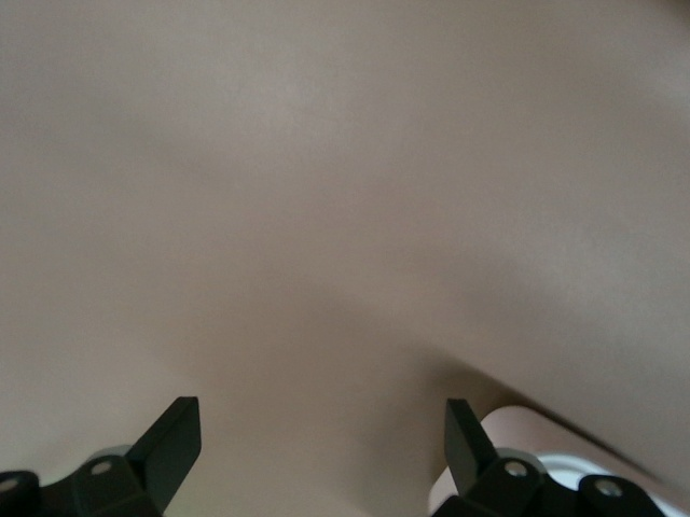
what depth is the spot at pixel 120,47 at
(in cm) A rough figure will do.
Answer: About 48 centimeters
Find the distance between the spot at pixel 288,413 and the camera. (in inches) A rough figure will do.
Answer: About 22 inches
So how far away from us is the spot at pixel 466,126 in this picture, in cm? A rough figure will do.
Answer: About 46 centimeters
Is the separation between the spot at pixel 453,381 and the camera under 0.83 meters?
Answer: Yes
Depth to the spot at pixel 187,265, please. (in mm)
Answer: About 525 millimeters
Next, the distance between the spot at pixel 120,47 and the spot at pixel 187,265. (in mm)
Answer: About 264 millimeters
